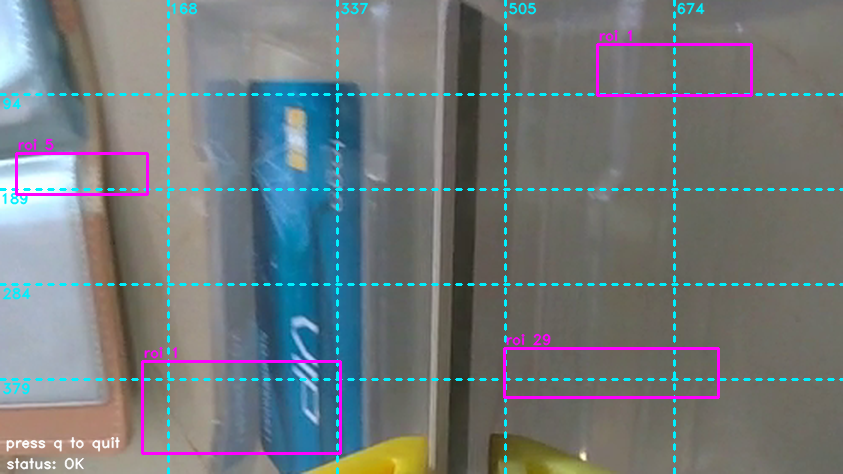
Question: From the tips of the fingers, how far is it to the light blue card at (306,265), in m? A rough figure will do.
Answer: 0.05 metres

